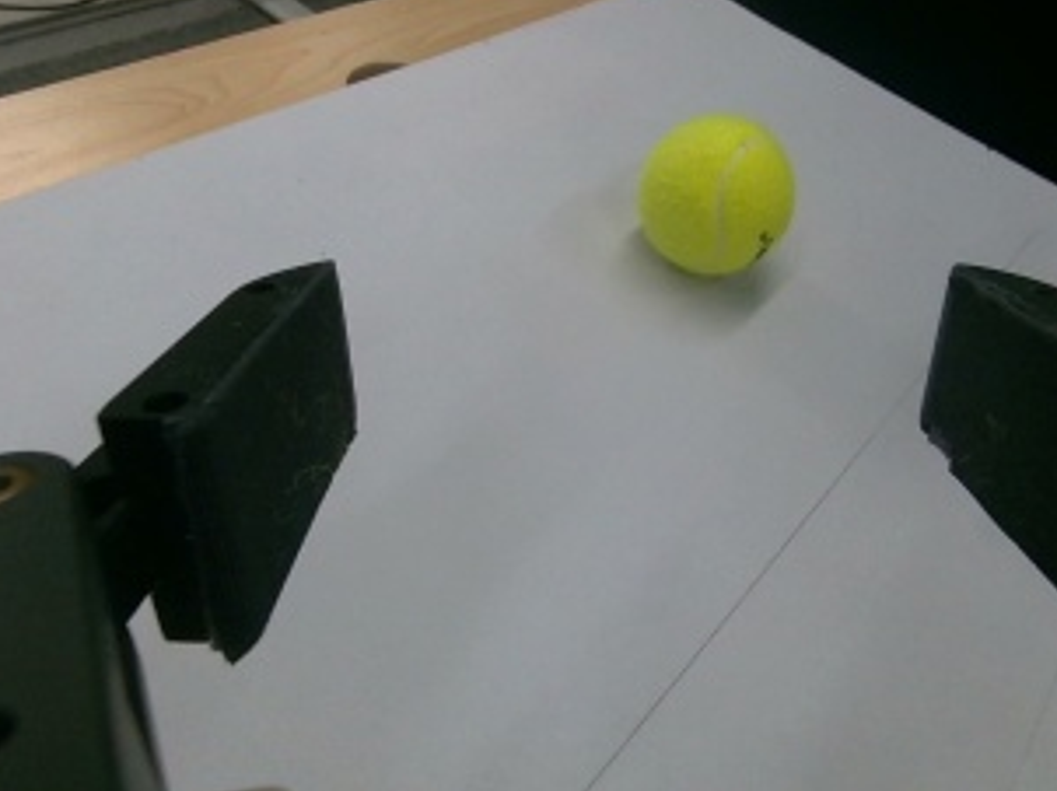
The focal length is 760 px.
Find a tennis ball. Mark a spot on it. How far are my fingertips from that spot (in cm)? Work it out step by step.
Where the fingertips would meet: pixel (624, 341), depth ≈ 10.8 cm
Tennis ball: pixel (719, 190), depth ≈ 29.7 cm
Ahead = object depth - fingertip depth = 29.7 - 10.8 = 18.9 cm
Right of the fingertips ≈ 4.5 cm
Down from the fingertips ≈ -6.7 cm
Total distance = √(ahead² + right² + down²) = √(18.9² + 4.5² + (-6.7)²) = 20.6 cm
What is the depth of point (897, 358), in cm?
33.3
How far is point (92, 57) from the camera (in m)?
1.50
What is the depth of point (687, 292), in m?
0.33
